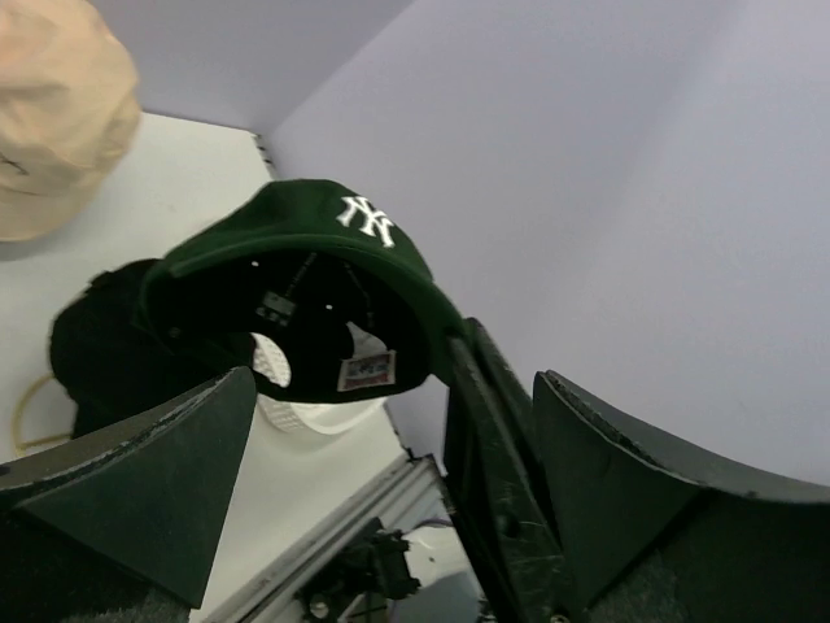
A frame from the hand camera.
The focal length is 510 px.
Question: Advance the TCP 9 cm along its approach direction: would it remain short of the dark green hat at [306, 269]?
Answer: Yep.

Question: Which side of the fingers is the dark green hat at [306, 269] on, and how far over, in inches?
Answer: 2.1 in left.

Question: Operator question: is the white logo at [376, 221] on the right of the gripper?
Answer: Nope.

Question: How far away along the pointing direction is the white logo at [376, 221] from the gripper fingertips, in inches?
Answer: ~3.9 in.

